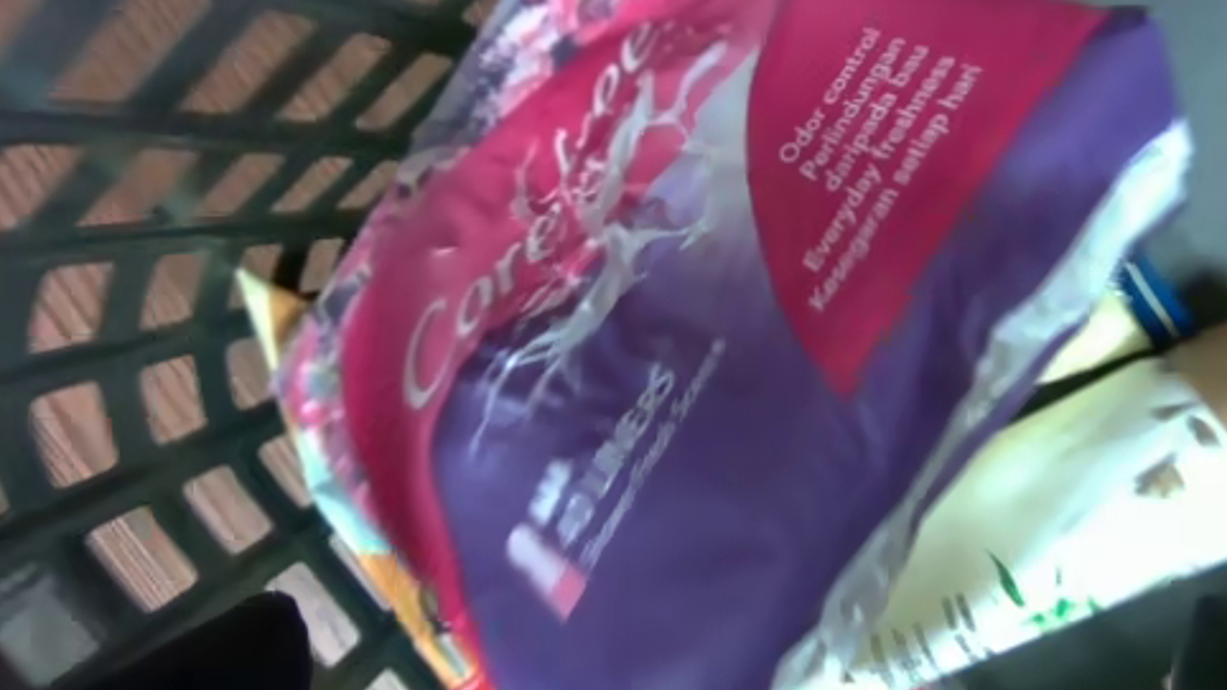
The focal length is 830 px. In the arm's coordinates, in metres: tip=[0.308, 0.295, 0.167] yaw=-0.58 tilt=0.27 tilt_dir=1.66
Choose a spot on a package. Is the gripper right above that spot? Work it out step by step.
Package: pixel (792, 169)
Spot straight below the gripper: (744, 565)
Offset right in the image ≈ 0.002 m
Offset up in the image ≈ 0.052 m
Image right, in the arm's axes = (cos(yaw), sin(yaw)) = (cos(-0.58), sin(-0.58)) = (0.836, -0.548)
Image up, in the arm's axes = (-sin(yaw), cos(yaw)) = (0.548, 0.836)
Move = offset right × image right + offset up × image up = 0.002 × (0.836, -0.548) + 0.052 × (0.548, 0.836) = (0.030, 0.042) m
Target = tip + move = (0.308, 0.295) + (0.030, 0.042) = (0.338, 0.337) m
Length of the move = √(0.030² + 0.042²) = 0.052 m
Lined up (within 0.02 m)? 0.052 ≥ 0.02, so no
